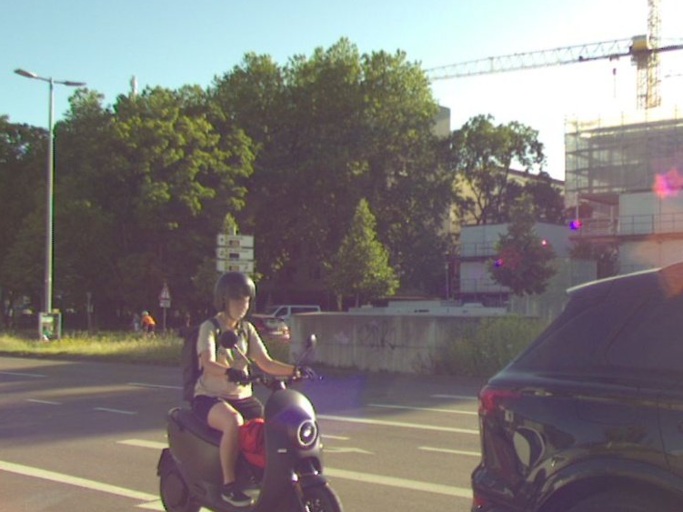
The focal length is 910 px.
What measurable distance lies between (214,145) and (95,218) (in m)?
10.7

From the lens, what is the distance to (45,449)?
9.73 meters

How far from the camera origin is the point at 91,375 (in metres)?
20.2

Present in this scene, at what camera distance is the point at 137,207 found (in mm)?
60637

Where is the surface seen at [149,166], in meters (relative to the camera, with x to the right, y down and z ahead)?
(-13.32, -5.99, 64.76)

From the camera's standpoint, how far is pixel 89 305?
6880 cm

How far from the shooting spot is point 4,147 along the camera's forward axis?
7792cm

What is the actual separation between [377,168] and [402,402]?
67438mm

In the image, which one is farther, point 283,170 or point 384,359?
point 283,170

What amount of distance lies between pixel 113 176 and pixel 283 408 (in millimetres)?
59059

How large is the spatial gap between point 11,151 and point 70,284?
23.4 m

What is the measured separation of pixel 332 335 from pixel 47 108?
16085mm

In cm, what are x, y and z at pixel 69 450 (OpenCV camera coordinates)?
(-286, 201, 974)

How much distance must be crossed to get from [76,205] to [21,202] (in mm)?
21324

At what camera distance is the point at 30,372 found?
21606 mm

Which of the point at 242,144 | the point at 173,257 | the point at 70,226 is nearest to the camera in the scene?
the point at 70,226

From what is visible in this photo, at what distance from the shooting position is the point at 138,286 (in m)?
63.5

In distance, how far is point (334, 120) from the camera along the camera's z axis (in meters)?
79.6

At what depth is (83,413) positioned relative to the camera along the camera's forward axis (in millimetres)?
12911

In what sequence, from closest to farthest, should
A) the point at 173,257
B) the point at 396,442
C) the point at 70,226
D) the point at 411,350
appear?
the point at 396,442, the point at 411,350, the point at 70,226, the point at 173,257

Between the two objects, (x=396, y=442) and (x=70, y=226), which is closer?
(x=396, y=442)

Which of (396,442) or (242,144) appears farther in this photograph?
(242,144)

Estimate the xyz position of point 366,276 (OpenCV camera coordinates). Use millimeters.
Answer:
(1165, 878, 40488)
